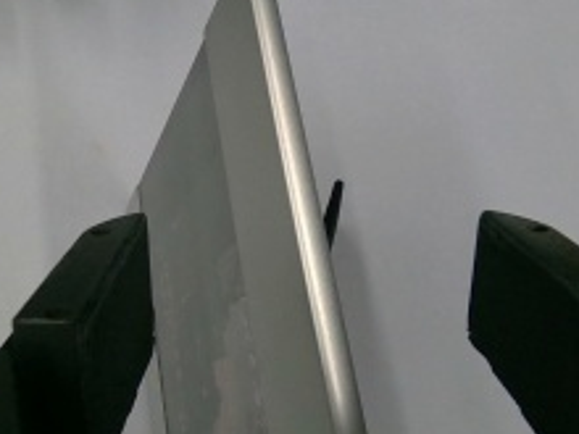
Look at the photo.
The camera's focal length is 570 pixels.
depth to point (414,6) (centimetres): 32.0
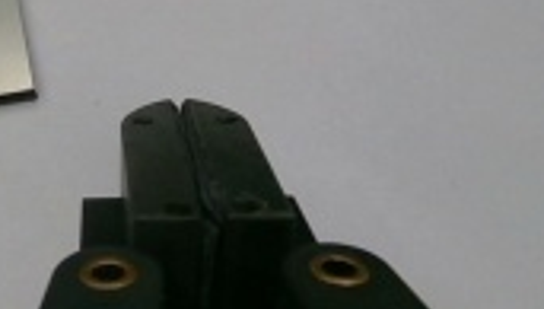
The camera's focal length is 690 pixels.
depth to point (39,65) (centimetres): 22.7
